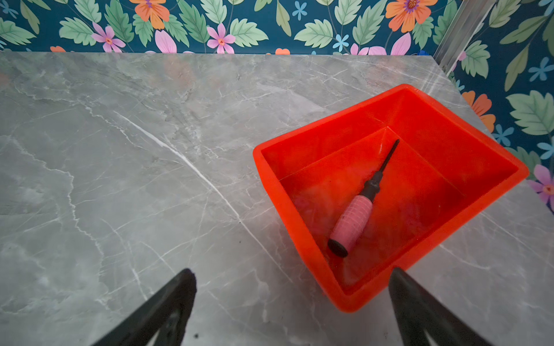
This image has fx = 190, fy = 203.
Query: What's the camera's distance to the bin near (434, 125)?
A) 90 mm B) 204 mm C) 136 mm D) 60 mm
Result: B
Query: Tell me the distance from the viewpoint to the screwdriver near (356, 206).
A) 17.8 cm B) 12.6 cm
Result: A
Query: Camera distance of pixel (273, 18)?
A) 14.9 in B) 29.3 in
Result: A
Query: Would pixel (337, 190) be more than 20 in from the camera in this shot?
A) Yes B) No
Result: B
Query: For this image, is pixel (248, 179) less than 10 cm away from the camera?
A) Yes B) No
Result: B
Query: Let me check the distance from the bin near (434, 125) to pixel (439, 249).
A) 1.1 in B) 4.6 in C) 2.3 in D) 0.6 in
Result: B
